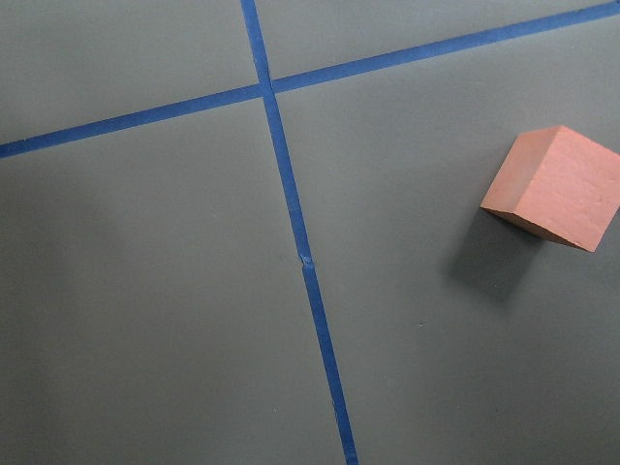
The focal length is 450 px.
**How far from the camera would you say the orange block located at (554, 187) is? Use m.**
0.285 m

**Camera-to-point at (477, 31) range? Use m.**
0.331 m

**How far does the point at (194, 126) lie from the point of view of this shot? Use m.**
0.341 m

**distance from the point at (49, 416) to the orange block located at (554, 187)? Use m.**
0.418 m

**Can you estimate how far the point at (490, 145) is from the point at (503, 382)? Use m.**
0.187 m

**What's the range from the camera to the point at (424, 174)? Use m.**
0.343 m

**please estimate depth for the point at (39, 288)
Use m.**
0.357 m

